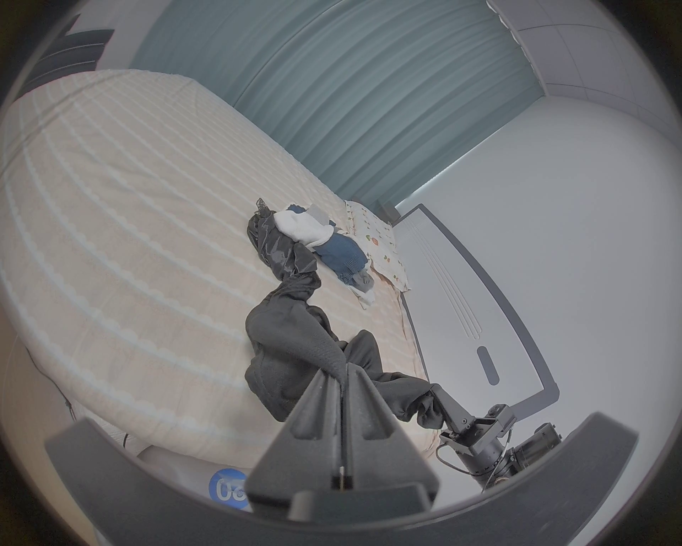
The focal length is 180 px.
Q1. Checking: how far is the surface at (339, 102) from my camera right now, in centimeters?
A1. 112.3 cm

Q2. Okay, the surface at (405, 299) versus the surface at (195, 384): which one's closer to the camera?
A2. The surface at (195, 384)

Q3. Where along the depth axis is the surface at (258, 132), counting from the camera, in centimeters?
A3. 91.7 cm

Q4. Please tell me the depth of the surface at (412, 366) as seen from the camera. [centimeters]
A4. 67.9 cm

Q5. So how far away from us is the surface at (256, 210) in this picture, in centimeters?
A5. 50.1 cm

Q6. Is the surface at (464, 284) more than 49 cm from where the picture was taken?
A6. Yes

